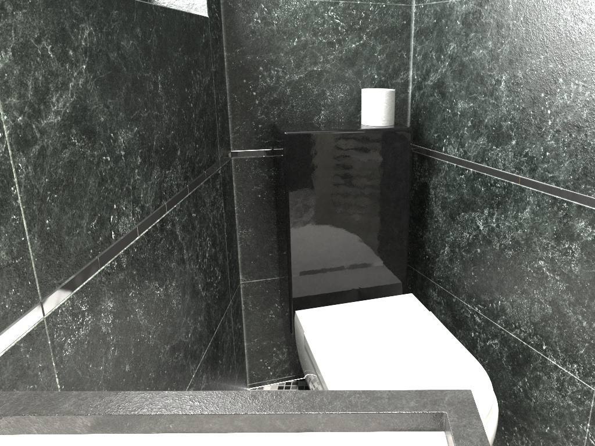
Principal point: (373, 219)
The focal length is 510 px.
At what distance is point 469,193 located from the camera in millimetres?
1863

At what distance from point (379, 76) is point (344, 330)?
1016 mm

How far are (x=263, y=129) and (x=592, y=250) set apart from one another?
1.25 meters

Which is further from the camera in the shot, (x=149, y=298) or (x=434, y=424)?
(x=149, y=298)

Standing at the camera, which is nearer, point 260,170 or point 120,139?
point 120,139

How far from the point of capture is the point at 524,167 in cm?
160

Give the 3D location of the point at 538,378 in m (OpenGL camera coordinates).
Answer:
(0.54, -0.52, -1.67)

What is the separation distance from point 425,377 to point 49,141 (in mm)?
1129

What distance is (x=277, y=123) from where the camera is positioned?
76.4 inches

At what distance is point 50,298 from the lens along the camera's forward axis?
791mm

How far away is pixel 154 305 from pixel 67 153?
48 cm

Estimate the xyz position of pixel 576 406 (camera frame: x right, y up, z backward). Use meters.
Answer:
(0.62, -0.57, -1.55)

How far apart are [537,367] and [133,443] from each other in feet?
4.53

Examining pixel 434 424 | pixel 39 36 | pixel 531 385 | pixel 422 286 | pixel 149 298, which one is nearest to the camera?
pixel 434 424

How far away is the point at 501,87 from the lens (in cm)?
164

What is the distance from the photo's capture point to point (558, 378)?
1596 mm

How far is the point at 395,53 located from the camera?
6.70ft

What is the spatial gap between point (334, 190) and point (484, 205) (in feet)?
1.79

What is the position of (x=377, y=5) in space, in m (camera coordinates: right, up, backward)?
(0.02, 0.83, -1.96)

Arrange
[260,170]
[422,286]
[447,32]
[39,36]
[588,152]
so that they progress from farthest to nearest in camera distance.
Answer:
1. [422,286]
2. [260,170]
3. [447,32]
4. [588,152]
5. [39,36]

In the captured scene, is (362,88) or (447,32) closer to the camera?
(447,32)

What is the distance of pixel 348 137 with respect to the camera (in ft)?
6.00

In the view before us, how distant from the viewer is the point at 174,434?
581 mm
